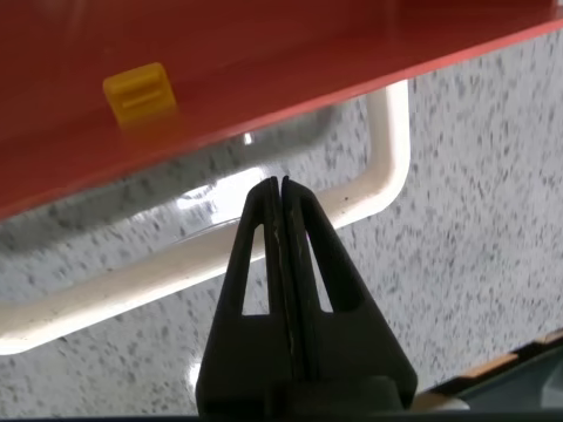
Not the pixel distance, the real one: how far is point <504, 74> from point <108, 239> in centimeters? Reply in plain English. Approximately 18.8 centimetres.
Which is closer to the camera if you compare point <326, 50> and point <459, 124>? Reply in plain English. The nearer one is point <326, 50>.
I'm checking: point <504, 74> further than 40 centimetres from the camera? nope
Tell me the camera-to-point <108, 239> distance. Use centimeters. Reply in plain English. The depth is 14.5 centimetres.
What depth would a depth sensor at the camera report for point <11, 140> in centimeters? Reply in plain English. Roughly 12.2 centimetres.
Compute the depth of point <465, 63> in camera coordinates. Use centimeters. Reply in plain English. 16.9 centimetres, roughly.
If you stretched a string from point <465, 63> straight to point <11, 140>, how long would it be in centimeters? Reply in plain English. 18.3 centimetres
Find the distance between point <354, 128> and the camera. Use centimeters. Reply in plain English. I'd estimate 16.4 centimetres.
